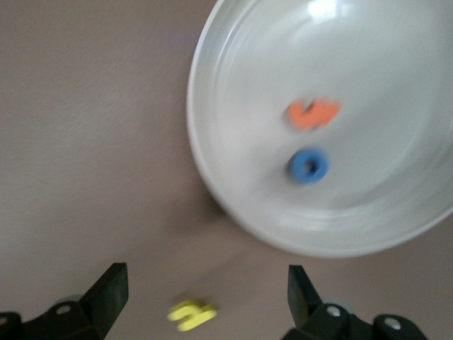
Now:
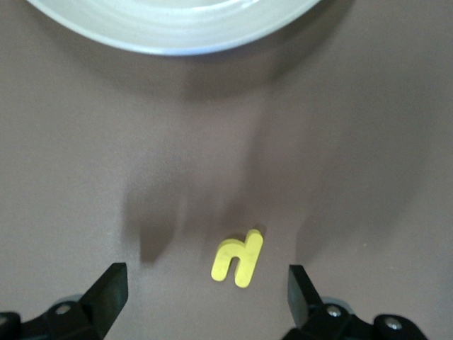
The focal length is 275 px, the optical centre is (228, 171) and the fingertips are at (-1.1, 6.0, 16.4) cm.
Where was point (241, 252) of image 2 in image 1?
[197, 313]
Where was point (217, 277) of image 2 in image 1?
[170, 318]
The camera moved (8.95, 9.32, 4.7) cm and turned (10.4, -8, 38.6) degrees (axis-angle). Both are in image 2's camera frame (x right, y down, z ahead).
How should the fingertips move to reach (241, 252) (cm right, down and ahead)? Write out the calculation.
Match in image 1: (197, 313)
Lens distortion: small
Corrected for the turn = (197, 313) rotated by (-10.4, 8, -38.6) degrees = (358, 356)
Shift in x = 358 - 241 = 117 px
Pixels from centre = 358 - 228 = 130 px
Depth = (focal length * move right - pixels from centre * move ahead) / shift = (275 * 8.95 - 130 * 4.7) / 117 = (2461.25 - 611) / 117 = 1850.25 / 117 = 15.8 cm
Right of the camera = (x - centre x) * depth / focal length = (241 - 228) * 15.8 / 275 = 0.7 cm
Down from the camera = (y - centre y) * depth / focal length = (252 - 171) * 15.8 / 275 = 4.7 cm
From the fingertips = (right, down, depth) - fingertips = (0.7, 4.7, 15.8) - (-1.1, 6.0, 16.4) = (1.8, -1.3, -0.6) cm
Is that point where the fingertips would close? maybe
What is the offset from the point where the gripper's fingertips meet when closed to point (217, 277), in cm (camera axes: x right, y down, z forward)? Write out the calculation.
Match in image 1: (170, 318)
Lens distortion: small
Corrected for the turn = (170, 318) rotated by (-10.4, 8, -38.6) degrees = (337, 379)
Shift in x = 337 - 217 = 120 px
Pixels from centre = 337 - 228 = 109 px
Depth = (focal length * move right - pixels from centre * move ahead) / shift = (275 * 8.95 - 109 * 4.7) / 120 = (2461.25 - 512.3) / 120 = 1948.95 / 120 = 16.2 cm
Right of the camera = (x - centre x) * depth / focal length = (217 - 228) * 16.2 / 275 = -0.6 cm
Down from the camera = (y - centre y) * depth / focal length = (277 - 171) * 16.2 / 275 = 6.2 cm
From the fingertips = (right, down, depth) - fingertips = (-0.6, 6.2, 16.2) - (-1.1, 6.0, 16.4) = (0.5, 0.2, -0.2) cm
Is that point where the fingertips would close? yes
